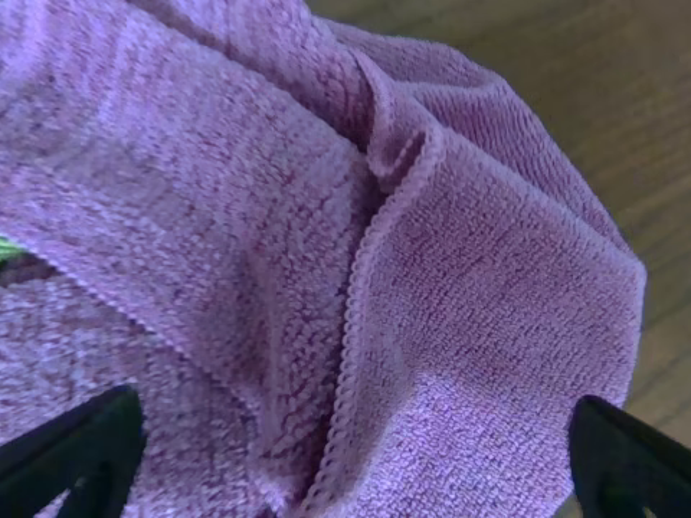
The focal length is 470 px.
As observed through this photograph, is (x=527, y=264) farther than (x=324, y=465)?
Yes

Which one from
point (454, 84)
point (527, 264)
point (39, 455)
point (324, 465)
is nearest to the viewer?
point (39, 455)

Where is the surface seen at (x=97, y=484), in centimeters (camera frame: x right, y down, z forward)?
(-3.8, 3.4, 7.2)

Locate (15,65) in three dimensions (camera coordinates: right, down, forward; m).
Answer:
(-0.095, -0.056, 0.135)

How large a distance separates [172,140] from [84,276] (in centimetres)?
4.3

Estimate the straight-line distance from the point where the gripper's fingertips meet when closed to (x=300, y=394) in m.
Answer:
0.017

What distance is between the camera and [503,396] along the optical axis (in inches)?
4.87

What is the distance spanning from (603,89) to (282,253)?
4.87 inches

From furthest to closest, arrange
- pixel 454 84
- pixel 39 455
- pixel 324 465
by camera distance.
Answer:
pixel 454 84 > pixel 324 465 > pixel 39 455

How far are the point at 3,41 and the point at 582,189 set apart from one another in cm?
18.0

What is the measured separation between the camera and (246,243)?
0.395 feet

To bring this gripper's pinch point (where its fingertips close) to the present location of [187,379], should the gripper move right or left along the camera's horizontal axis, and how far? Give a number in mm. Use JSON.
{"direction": "left", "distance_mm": 40}

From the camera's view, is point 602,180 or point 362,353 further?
point 602,180

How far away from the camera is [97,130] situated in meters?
0.129

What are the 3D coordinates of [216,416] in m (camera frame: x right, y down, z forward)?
(-0.031, 0.038, 0.114)

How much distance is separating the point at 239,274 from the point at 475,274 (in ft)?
0.201

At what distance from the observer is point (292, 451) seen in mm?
104

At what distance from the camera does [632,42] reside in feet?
0.508

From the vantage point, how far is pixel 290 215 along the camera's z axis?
0.393 feet

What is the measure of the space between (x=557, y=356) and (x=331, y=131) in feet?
0.286

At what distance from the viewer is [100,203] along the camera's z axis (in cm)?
12.0

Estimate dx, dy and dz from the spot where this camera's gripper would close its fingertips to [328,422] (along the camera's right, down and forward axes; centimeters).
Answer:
(-0.5, 0.3, 1.1)

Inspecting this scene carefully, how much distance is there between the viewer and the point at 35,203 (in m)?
0.117

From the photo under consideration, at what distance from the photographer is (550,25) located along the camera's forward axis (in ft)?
0.531

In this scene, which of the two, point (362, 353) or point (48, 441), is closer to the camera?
point (48, 441)

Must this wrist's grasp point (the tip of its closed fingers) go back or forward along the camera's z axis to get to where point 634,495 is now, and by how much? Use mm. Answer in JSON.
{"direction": "back", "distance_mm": 37}

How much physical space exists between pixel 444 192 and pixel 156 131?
0.080 meters
